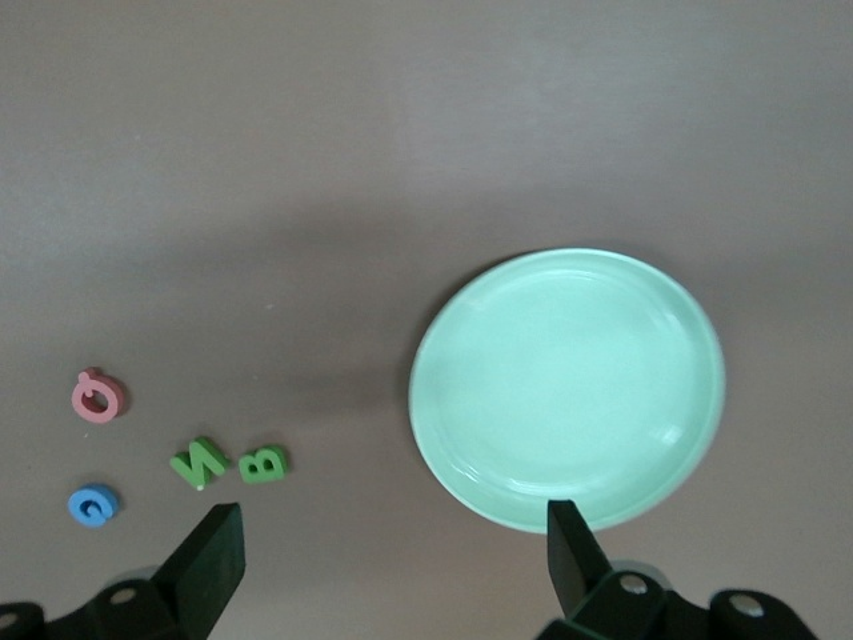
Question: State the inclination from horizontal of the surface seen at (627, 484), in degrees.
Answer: 45

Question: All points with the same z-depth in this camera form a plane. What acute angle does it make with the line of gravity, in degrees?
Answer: 74

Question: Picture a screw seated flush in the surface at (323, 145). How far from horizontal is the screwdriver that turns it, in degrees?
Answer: 90

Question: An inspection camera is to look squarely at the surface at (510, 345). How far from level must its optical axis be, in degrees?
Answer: 89

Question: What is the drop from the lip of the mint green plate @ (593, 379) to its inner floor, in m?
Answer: 0.02

